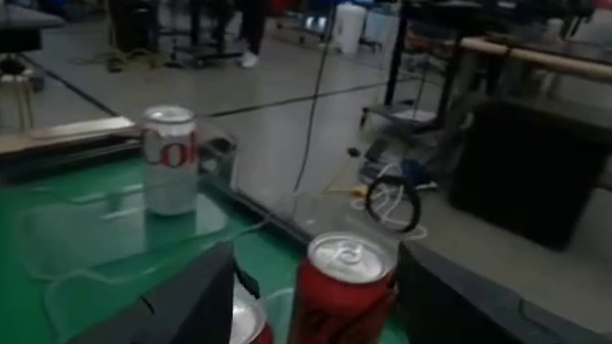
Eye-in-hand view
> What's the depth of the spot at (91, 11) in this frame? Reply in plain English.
The range from the camera to the spot at (91, 11) is 5.17 metres.
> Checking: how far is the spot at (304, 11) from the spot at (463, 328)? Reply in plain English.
From the spot at (304, 11) to the spot at (463, 328) it is 6.07 metres.
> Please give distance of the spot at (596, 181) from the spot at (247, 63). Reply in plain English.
The direct distance between the spot at (596, 181) and the spot at (247, 63) works out to 3.51 metres.
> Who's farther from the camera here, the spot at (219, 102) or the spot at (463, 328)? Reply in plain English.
Of the pair the spot at (219, 102) and the spot at (463, 328), the one farther out is the spot at (219, 102).
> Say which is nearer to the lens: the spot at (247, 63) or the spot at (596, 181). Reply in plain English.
Of the spot at (247, 63) and the spot at (596, 181), the lower depth value goes to the spot at (596, 181).
